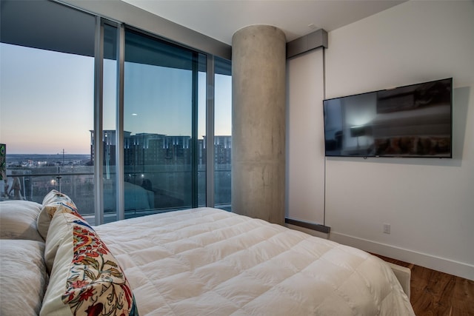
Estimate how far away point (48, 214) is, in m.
1.170
